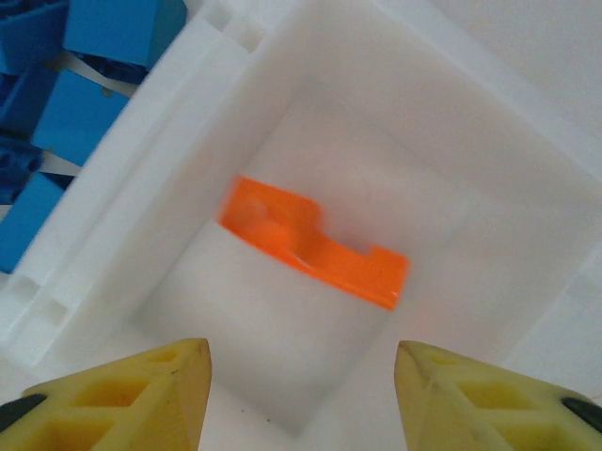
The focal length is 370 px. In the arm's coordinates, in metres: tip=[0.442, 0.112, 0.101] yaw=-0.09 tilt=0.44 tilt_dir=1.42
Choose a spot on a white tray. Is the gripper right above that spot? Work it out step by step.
White tray: at (180, 179)
Spot straight below the gripper: (298, 292)
Offset right in the picture ≈ -0.034 m
Offset up in the picture ≈ 0.046 m
Picture right, in the arm's axes = (cos(yaw), sin(yaw)) = (cos(-0.09), sin(-0.09)) = (0.996, -0.090)
Picture up, in the arm's axes = (-sin(yaw), cos(yaw)) = (0.090, 0.996)
Move = offset right * picture right + offset up * picture up = -0.034 * (0.996, -0.090) + 0.046 * (0.090, 0.996) = (-0.030, 0.049) m
New position = tip + move = (0.442, 0.112) + (-0.030, 0.049) = (0.412, 0.161) m
Distance to move = sqrt((-0.030)^2 + 0.049^2) = 0.057 m
Lined up (within 0.02 m)? 0.057 >= 0.02, so no
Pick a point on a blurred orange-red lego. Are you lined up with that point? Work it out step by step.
Blurred orange-red lego: at (315, 242)
Spot straight below the gripper: (298, 292)
Offset right in the picture ≈ 0.006 m
Offset up in the picture ≈ 0.025 m
Picture right, in the arm's axes = (cos(yaw), sin(yaw)) = (cos(-0.09), sin(-0.09)) = (0.996, -0.090)
Picture up, in the arm's axes = (-sin(yaw), cos(yaw)) = (0.090, 0.996)
Move = offset right * picture right + offset up * picture up = 0.006 * (0.996, -0.090) + 0.025 * (0.090, 0.996) = (0.008, 0.024) m
New position = tip + move = (0.442, 0.112) + (0.008, 0.024) = (0.450, 0.136) m
Distance to move = sqrt(0.008^2 + 0.024^2) = 0.025 m
Lined up (within 0.02 m)? 0.025 >= 0.02, so no
